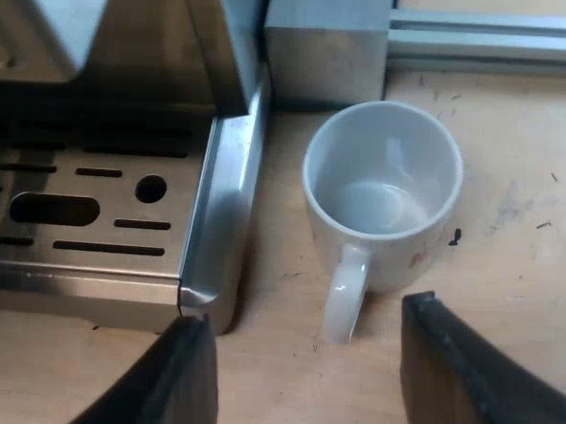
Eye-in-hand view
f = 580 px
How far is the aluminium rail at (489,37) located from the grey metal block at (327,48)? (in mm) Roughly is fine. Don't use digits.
one hundred seventeen millimetres
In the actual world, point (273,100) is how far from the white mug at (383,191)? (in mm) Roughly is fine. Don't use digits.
one hundred seven millimetres
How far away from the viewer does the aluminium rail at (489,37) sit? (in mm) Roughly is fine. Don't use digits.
three hundred ninety-eight millimetres
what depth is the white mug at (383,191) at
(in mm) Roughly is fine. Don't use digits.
three hundred eighty millimetres
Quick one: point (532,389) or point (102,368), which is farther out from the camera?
point (102,368)
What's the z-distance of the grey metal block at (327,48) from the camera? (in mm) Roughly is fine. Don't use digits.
three hundred sixty-seven millimetres
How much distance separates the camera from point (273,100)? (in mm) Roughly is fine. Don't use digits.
four hundred twenty-two millimetres
